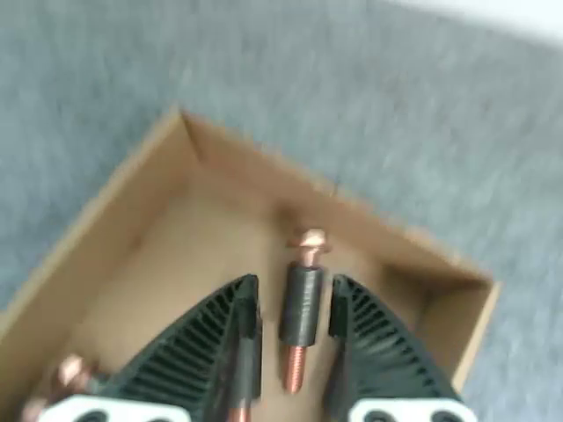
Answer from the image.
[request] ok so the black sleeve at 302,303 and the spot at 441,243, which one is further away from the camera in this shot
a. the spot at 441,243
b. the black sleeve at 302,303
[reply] a
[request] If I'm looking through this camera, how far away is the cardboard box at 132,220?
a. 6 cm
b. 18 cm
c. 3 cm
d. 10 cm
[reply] b
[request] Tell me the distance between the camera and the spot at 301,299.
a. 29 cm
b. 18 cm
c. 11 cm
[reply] b
